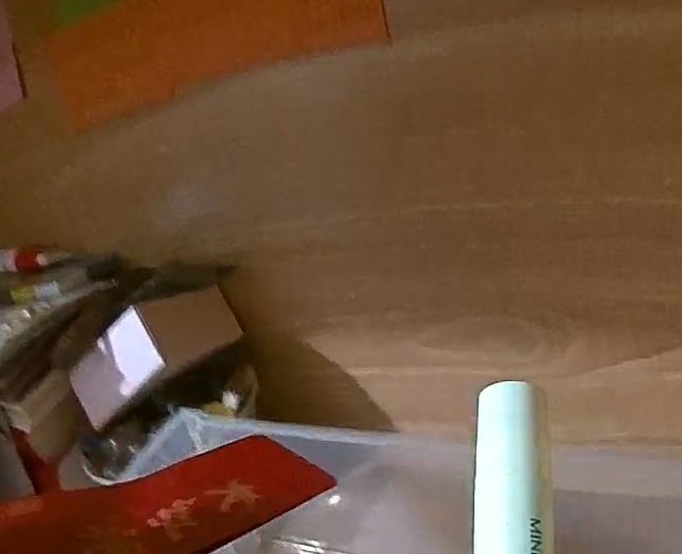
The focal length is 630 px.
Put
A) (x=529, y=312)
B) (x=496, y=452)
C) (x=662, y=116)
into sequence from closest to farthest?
1. (x=496, y=452)
2. (x=662, y=116)
3. (x=529, y=312)

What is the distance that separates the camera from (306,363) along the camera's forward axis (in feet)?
1.164

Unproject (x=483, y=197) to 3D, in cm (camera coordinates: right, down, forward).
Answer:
(6.1, -3.6, 27.5)

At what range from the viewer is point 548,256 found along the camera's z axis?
273 mm

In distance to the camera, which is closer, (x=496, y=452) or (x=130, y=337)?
(x=496, y=452)

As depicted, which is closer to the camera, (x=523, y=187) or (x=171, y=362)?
(x=523, y=187)

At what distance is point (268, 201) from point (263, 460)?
0.522 feet

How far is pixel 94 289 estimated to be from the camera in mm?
343

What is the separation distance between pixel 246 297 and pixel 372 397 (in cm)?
9.0

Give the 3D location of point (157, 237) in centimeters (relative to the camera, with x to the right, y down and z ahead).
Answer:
(-10.7, -2.7, 36.1)

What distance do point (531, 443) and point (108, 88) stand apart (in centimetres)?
31.0

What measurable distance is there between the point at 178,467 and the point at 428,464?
89 millimetres

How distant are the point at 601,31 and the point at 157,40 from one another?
0.698ft

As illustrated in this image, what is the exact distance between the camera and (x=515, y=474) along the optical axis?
0.369ft

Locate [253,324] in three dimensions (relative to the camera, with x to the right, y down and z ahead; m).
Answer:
(-0.050, 0.025, 0.359)

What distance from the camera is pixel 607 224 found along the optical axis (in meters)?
0.255

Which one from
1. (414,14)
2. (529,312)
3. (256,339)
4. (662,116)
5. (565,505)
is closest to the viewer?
(565,505)

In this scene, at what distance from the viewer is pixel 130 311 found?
0.299 m

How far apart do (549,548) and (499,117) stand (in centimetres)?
19.6

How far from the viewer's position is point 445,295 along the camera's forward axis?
30.3cm

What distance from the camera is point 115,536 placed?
157mm

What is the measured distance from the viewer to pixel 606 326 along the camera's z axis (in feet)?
0.896

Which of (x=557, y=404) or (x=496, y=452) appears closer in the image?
(x=496, y=452)
